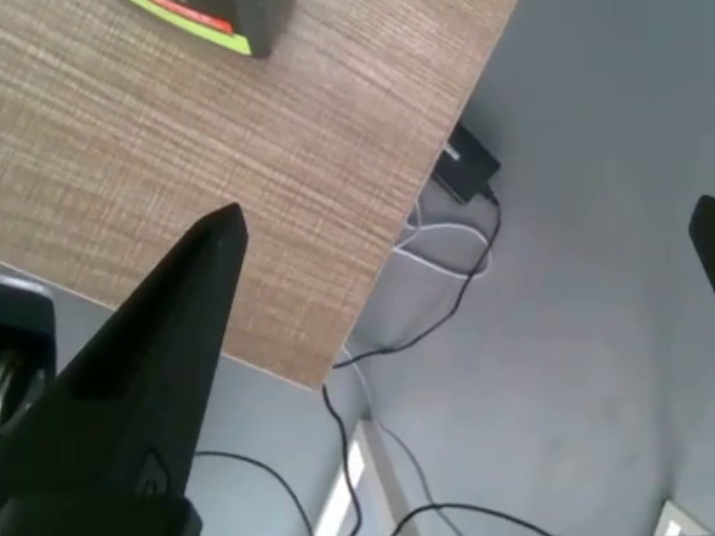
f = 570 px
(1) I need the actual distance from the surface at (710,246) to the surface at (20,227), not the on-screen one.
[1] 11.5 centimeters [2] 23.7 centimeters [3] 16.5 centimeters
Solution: 2
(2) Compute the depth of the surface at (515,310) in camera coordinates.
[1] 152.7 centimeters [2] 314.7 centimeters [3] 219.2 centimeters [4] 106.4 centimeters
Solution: 4
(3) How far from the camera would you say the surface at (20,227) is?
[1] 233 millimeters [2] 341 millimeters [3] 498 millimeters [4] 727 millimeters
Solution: 1
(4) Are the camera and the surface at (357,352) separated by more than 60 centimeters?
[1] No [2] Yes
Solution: 2
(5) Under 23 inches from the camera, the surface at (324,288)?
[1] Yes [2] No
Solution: 1
